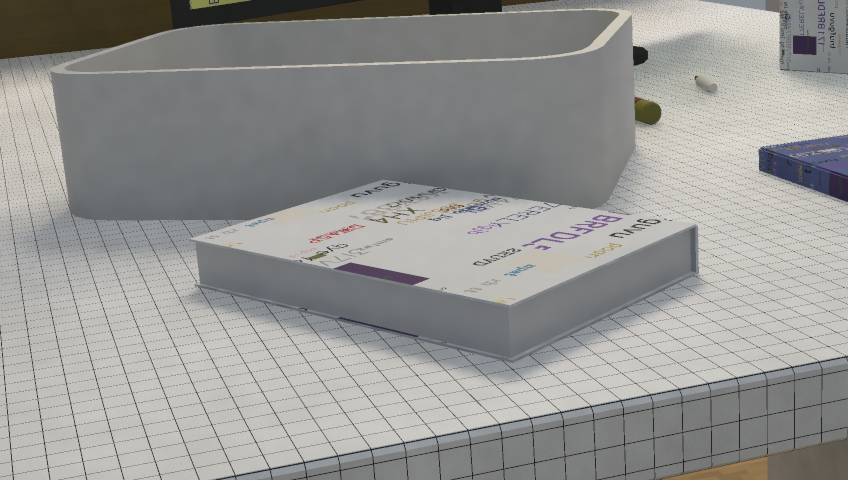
**Question:** Compared with the point at (487, 418), is the point at (384, 248) closer to the camera?
**Answer:** nope

**Question:** How far into the scene is the book @ (450, 264), counting from the camera? Report lengths in centimeters. Answer in a sentence.
**Answer:** By my estimate, the book @ (450, 264) is 51.6 centimeters from the camera.

**Question:** Please tell me the depth of the plug @ (706, 83) as seen from the camera. Report lengths in centimeters. Answer in a sentence.
**Answer:** Measured from the camera, the plug @ (706, 83) is 93.4 centimeters away.

